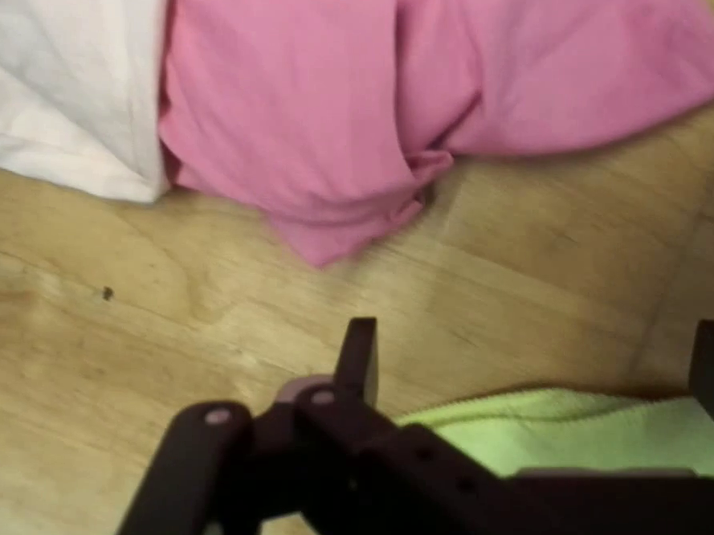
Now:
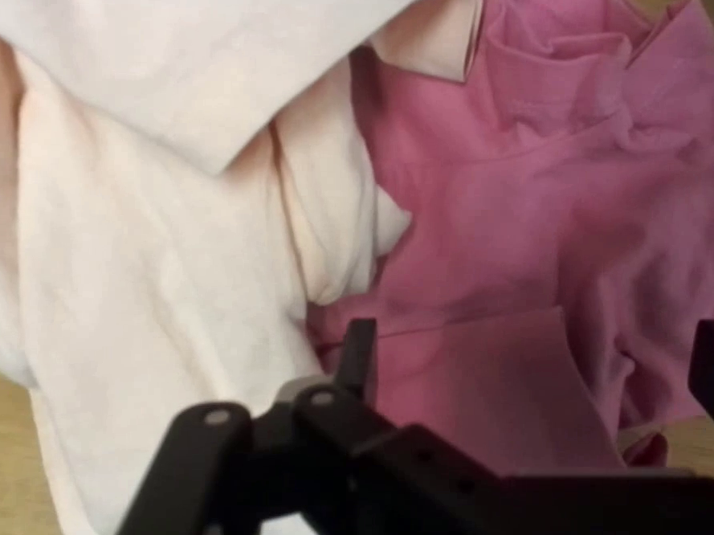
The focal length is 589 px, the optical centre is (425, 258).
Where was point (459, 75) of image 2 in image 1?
out of view
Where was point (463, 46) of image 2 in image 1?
out of view
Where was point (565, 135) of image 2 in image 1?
out of view
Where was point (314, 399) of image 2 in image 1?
on the gripper
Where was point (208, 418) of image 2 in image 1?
on the gripper
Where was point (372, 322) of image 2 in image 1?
on the gripper
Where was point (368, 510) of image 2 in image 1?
on the gripper
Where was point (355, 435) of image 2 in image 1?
on the gripper
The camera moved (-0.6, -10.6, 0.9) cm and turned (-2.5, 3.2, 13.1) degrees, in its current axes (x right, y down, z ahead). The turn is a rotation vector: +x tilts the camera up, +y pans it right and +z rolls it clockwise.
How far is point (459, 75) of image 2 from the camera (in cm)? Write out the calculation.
Match in image 1: out of view, so can't triangulate
Estimated depth ≈ 18.3 cm
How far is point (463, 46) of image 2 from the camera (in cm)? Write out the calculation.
Match in image 1: out of view, so can't triangulate
Estimated depth ≈ 17.7 cm
